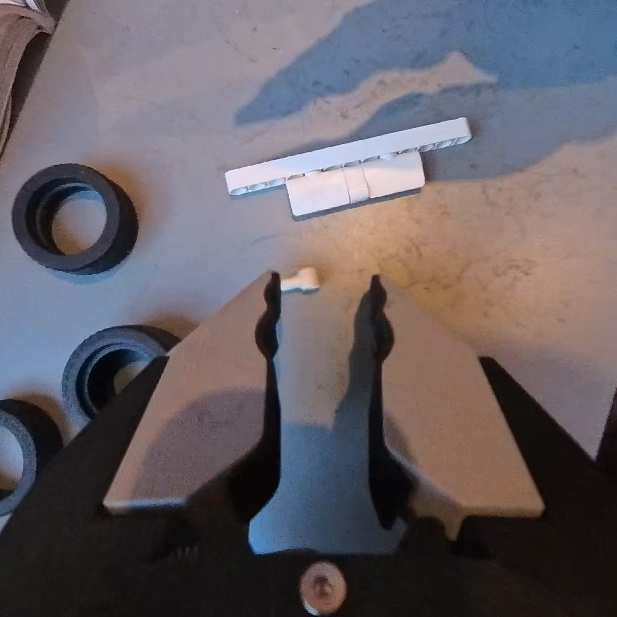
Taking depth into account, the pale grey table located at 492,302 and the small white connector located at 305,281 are 8.0 cm apart.
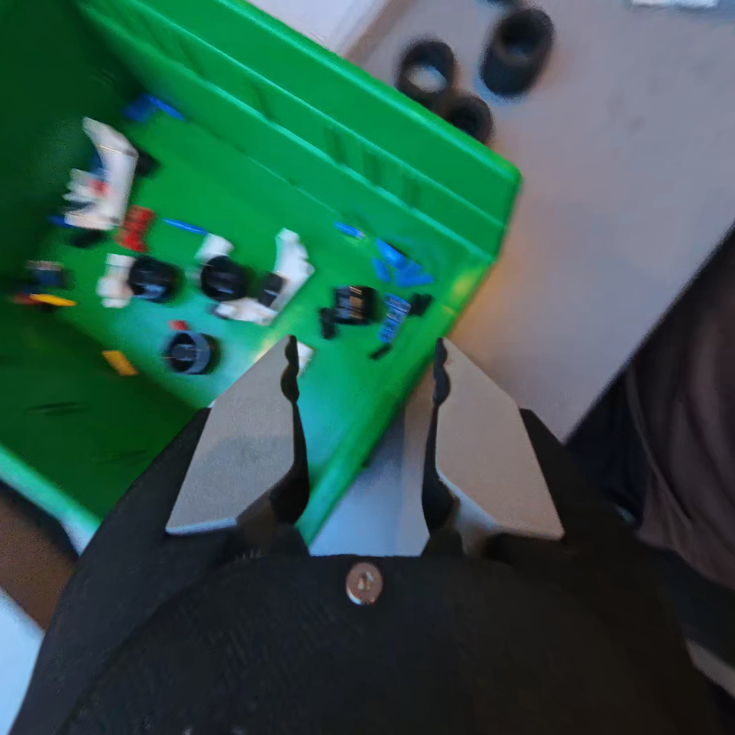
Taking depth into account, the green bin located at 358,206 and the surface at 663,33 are 25.5 cm apart.
